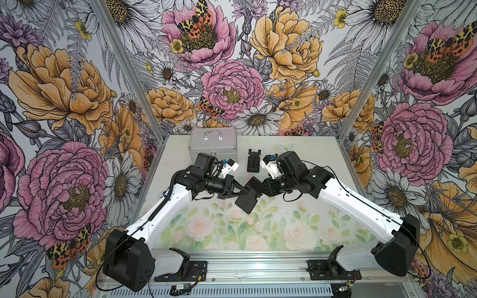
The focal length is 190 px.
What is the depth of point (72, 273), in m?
0.623
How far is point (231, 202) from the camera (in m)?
0.947
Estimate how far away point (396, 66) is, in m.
0.829
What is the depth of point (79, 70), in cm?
64.7
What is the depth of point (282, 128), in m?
1.230
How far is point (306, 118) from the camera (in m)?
1.165
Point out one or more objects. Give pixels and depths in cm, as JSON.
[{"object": "black folded phone stand front", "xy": [254, 160], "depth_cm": 102.9}, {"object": "aluminium front rail", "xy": [234, 270], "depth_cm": 77.1}, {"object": "small green circuit board", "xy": [184, 287], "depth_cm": 71.5}]
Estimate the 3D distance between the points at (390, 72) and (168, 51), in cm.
102.2
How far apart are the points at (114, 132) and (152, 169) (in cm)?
36.9
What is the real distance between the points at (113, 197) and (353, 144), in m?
1.303
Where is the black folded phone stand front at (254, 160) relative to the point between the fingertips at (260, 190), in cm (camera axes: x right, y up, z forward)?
-1.2, 10.8, 27.4
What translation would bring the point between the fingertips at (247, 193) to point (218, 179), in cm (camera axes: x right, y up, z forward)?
-10.2, 5.6, -3.7
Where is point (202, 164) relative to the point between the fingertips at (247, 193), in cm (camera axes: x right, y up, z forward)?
-15.0, 11.5, -8.4
